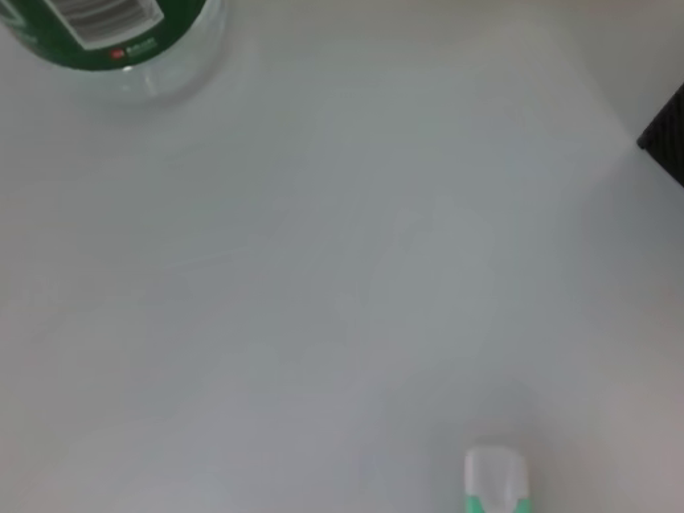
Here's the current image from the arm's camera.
the point at (449,496) camera range: 206 mm
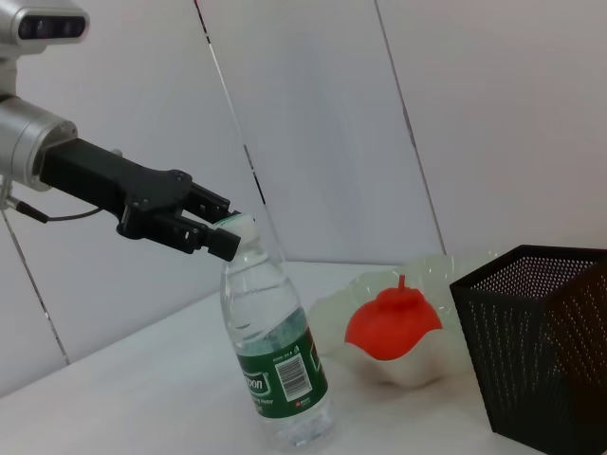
the point at (419,165) camera range: 726 mm
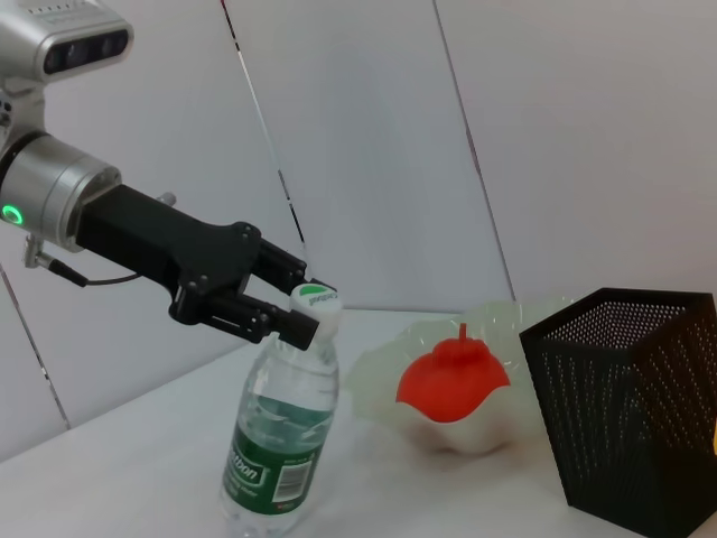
the point at (150,327) camera range: 939 mm
